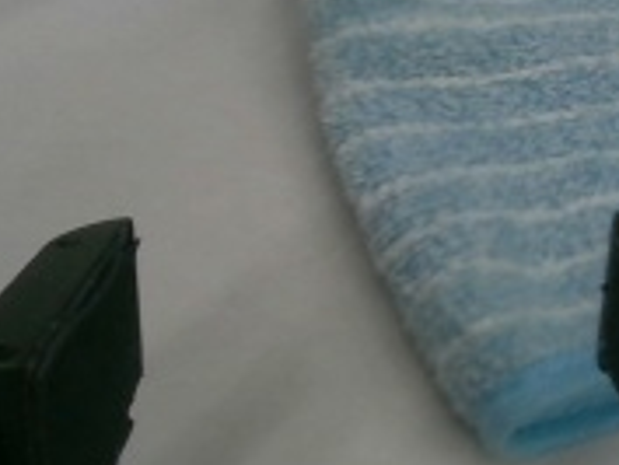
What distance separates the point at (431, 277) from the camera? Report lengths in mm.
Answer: 156 mm.
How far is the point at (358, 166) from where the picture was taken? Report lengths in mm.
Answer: 171 mm.
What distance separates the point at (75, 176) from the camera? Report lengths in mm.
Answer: 177 mm.
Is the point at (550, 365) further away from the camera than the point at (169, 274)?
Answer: No.
